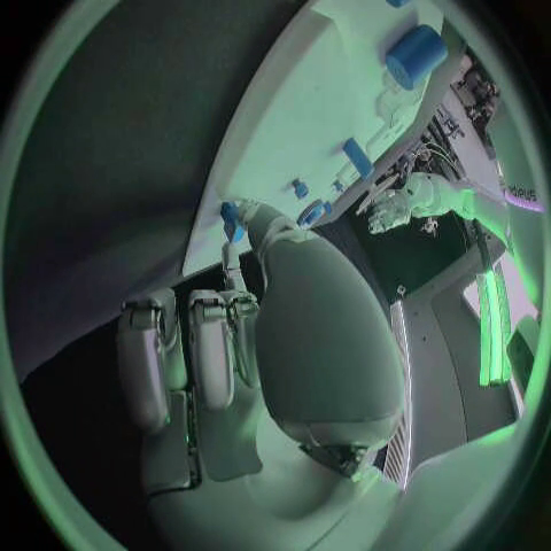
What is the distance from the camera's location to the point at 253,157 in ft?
0.28

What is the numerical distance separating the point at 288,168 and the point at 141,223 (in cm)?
11.7

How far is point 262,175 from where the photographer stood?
4.08 inches

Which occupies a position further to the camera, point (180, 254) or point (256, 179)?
point (180, 254)

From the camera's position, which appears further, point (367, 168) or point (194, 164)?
point (367, 168)

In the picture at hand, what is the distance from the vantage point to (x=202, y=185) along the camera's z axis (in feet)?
0.32

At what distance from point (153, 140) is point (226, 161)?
45mm

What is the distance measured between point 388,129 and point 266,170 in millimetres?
238

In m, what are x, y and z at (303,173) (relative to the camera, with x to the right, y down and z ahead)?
(0.032, -0.080, 0.138)

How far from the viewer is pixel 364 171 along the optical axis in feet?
0.42

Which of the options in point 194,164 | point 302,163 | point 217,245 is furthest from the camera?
point 217,245

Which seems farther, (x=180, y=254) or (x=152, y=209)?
(x=180, y=254)

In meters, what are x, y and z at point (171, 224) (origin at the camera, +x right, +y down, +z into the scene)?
(-0.079, -0.032, 0.105)

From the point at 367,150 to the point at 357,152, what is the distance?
0.12 meters

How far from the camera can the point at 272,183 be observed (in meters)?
0.12

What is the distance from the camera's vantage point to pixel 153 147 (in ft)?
0.18

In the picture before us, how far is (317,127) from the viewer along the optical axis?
0.300 ft

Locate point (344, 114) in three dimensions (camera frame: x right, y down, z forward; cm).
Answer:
(6.0, -10.5, 9.2)

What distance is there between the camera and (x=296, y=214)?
26.9 cm

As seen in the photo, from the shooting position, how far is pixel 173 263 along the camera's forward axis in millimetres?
146

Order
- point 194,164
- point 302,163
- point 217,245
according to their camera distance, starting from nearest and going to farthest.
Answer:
point 194,164 → point 302,163 → point 217,245

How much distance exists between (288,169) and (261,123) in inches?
2.15

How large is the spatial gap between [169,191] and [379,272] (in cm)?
295.1
